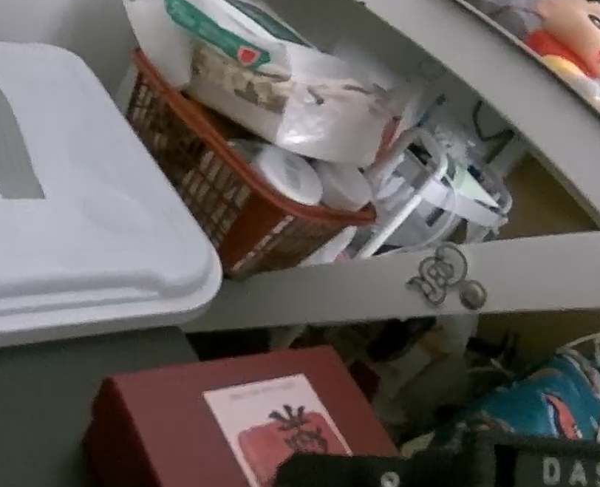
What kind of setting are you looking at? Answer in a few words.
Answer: Cluttered indoor storage shelves
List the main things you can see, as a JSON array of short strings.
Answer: ["white plastic lid", "orange-brown plastic basket", "plastic packaging", "white wire rack or basket", "pale shelf edge with a metal ornament", "dark red box", "teal patterned item", "part of a cartoon figure"]
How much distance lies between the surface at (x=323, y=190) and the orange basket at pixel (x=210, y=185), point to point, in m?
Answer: 0.076 metres
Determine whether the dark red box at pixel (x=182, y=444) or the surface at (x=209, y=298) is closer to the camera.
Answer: the dark red box at pixel (x=182, y=444)
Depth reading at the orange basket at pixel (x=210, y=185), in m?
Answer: 0.368 metres
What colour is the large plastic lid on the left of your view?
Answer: The lid is white with a grey patch on it.
